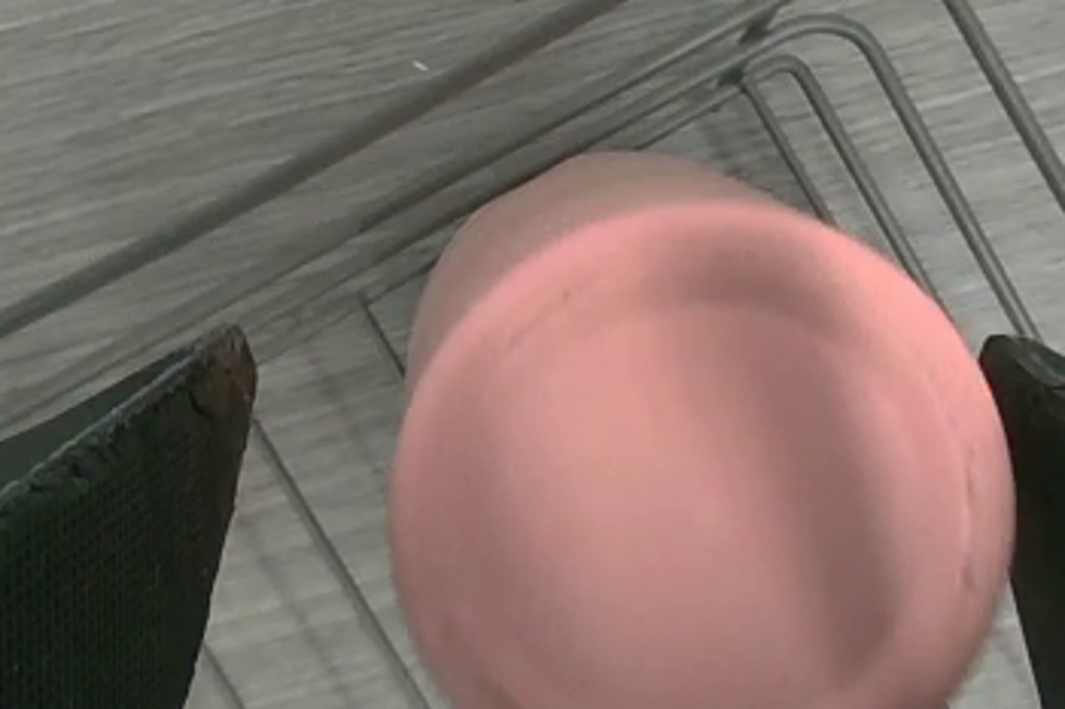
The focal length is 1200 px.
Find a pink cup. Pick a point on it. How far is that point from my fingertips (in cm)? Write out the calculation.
Where the fingertips would meet: at (627, 366), depth: about 14.9 cm
Pink cup: at (701, 464), depth: about 11.0 cm
Ahead = object depth - fingertip depth = 11.0 - 14.9 = -3.9 cm
Right of the fingertips: about 0.8 cm
Down from the fingertips: about 0.4 cm
Distance = sqrt(ahead^2 + right^2 + down^2) = sqrt((-3.9)^2 + 0.8^2 + 0.4^2) = 4.0 cm
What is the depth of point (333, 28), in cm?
25.8
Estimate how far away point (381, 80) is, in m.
0.259
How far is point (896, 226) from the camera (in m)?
0.267
